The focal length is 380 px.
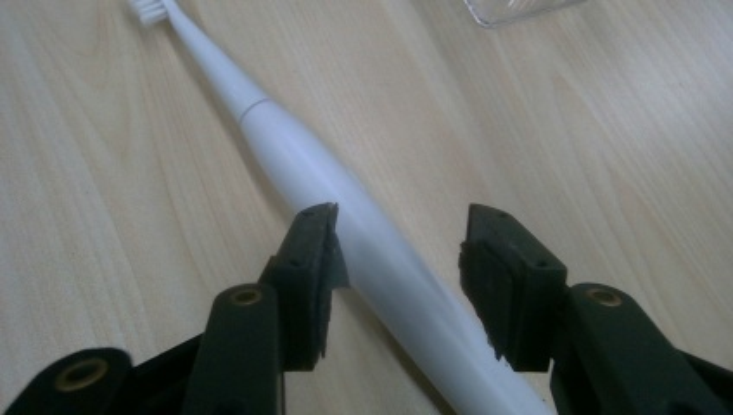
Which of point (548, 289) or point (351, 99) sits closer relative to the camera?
point (548, 289)

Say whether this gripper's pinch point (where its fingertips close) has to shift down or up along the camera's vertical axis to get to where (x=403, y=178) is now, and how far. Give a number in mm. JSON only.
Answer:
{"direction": "up", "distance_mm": 21}

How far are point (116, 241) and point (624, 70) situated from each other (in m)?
0.246

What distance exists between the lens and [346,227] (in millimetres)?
122

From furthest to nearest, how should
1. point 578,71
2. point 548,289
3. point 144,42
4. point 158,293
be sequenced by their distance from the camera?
point 578,71 → point 144,42 → point 158,293 → point 548,289

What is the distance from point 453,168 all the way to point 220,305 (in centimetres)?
12.2

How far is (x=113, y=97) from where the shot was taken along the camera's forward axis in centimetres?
14.8

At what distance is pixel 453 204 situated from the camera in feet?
0.520

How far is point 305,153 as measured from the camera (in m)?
0.129

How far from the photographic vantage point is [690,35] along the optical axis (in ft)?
0.672

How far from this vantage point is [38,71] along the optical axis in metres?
0.147

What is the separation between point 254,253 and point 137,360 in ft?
0.172

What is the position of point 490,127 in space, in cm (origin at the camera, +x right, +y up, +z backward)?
(5.7, 3.7, -17.1)

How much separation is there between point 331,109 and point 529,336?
0.120 m

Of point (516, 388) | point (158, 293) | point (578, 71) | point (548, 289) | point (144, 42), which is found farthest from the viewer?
point (578, 71)

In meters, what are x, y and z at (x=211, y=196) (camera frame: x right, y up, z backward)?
(-0.059, 0.005, -0.144)

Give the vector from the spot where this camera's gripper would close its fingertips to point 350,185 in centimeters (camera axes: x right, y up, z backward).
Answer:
(-1.4, 1.6, -1.8)

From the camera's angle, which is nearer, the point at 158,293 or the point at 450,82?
the point at 158,293

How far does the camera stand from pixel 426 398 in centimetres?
13.8

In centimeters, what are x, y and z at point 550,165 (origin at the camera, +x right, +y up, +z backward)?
(8.5, 2.0, -17.1)

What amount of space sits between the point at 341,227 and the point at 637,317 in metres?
0.081

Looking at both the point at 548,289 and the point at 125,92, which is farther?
the point at 125,92

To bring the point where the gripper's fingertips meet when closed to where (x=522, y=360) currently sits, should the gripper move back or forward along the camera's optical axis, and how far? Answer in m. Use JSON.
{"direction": "back", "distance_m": 0.037}

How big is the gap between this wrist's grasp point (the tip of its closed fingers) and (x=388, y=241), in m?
0.011

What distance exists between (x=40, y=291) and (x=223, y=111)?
0.090 m

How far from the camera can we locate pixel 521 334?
0.073 m

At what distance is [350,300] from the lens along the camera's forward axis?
143mm
